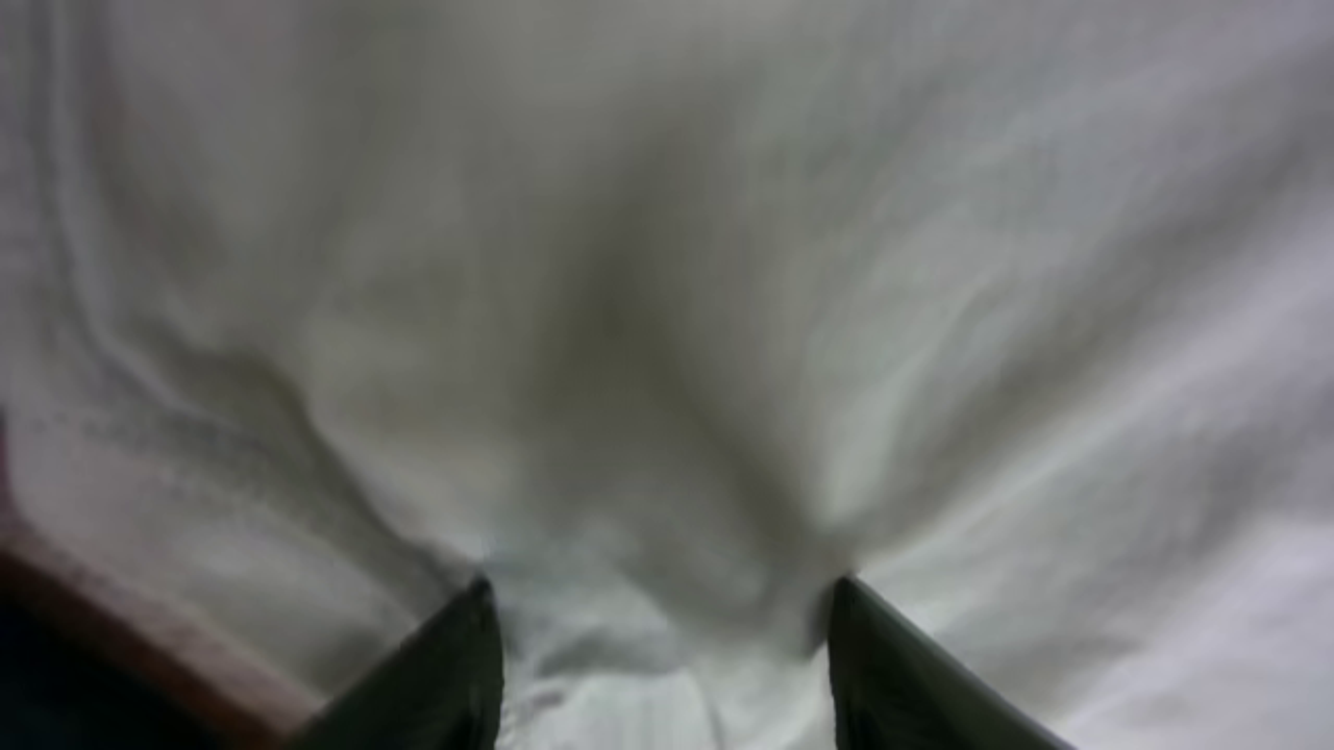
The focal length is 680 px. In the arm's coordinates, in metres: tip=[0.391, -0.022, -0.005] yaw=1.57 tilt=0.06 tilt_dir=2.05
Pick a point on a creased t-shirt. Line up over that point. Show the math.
Creased t-shirt: at (663, 309)
Going straight down, the gripper lands at: (661, 593)
Offset right in the picture ≈ 0.000 m
Offset up in the picture ≈ 0.044 m
Picture right, in the arm's axes = (cos(yaw), sin(yaw)) = (cos(1.57), sin(1.57)) = (0.001, 1.000)
Picture up, in the arm's axes = (-sin(yaw), cos(yaw)) = (-1.000, 0.001)
Move = offset right * picture right + offset up * picture up = 0.000 * (0.001, 1.000) + 0.044 * (-1.000, 0.001) = (-0.044, 0.000) m
Goal = tip + move = (0.391, -0.022) + (-0.044, 0.000) = (0.347, -0.022) m
Length of the move = sqrt((-0.044)^2 + 0.000^2) = 0.044 m
Lined up already (within 0.02 m)? 0.044 >= 0.02, so no
